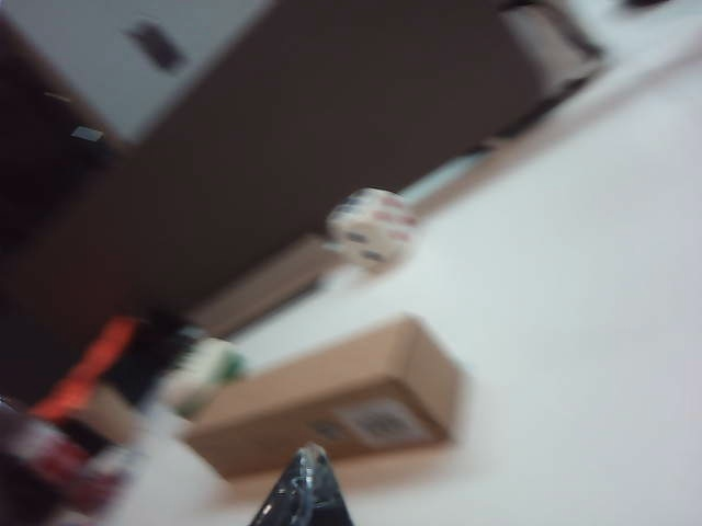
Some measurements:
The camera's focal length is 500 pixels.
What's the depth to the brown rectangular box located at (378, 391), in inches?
13.5
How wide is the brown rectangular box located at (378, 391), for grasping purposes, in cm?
8.5
